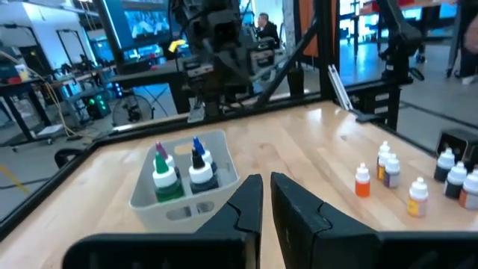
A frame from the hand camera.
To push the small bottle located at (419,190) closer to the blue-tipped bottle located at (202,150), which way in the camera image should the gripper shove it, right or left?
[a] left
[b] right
[a] left
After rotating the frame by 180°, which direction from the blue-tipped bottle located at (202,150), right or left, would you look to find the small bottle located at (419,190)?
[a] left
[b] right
[a] left
